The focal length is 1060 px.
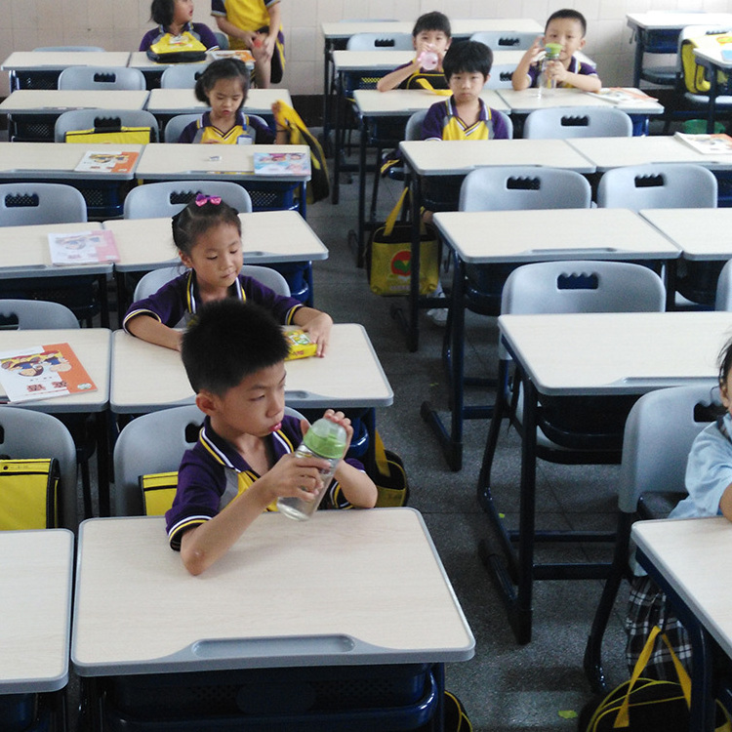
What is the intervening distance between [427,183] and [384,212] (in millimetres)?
1826

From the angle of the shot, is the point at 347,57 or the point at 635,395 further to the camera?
the point at 347,57

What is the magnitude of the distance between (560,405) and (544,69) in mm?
3046

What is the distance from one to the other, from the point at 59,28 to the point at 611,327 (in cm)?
571

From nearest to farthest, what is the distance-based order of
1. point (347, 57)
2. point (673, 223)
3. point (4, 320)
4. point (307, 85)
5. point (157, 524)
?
point (157, 524), point (4, 320), point (673, 223), point (347, 57), point (307, 85)

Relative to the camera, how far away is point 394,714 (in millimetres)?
1535

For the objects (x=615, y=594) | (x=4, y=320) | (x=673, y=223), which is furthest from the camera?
(x=673, y=223)

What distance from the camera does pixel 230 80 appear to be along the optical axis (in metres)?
4.12

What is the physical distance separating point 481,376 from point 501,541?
114cm

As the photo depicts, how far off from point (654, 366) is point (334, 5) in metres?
5.55

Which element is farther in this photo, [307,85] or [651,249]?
[307,85]

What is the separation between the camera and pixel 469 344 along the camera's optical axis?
13.3 feet

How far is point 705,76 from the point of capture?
615 cm

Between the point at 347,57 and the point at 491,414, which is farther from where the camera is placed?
the point at 347,57

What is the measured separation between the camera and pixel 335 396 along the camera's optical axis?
2215 millimetres

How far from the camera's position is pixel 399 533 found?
1735mm

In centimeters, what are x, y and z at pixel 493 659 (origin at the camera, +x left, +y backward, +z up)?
(-29, -239, -66)

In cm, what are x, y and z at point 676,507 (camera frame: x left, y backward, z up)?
(-57, -195, -26)

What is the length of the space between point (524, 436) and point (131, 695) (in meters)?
1.14

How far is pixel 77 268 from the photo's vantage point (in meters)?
2.86

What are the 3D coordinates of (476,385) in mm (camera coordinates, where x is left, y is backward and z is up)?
(-373, -3562, -64)

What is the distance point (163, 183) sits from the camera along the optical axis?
3445 mm

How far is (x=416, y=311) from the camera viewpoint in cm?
392
